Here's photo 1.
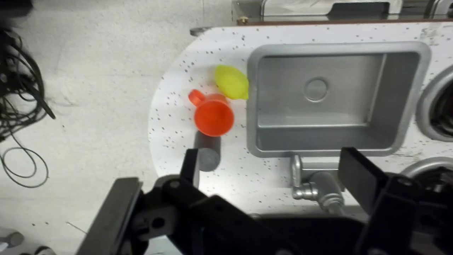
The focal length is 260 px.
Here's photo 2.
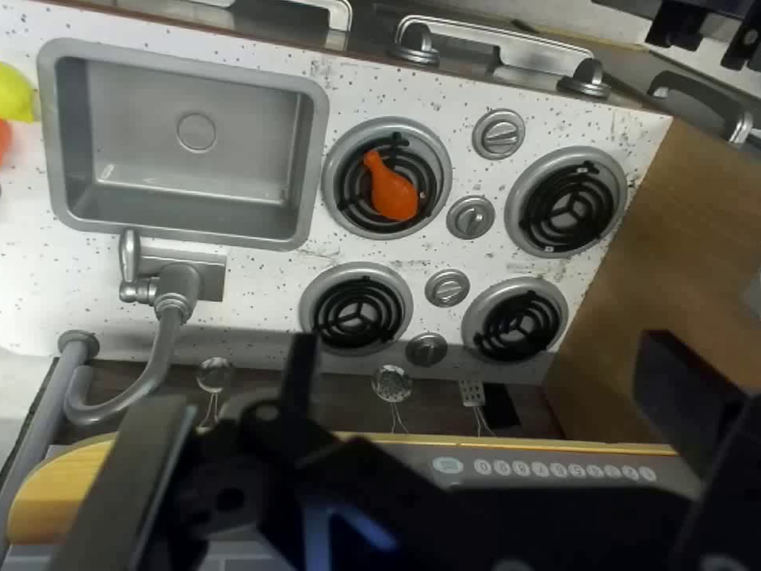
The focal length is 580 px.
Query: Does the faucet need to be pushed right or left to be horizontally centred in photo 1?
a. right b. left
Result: b
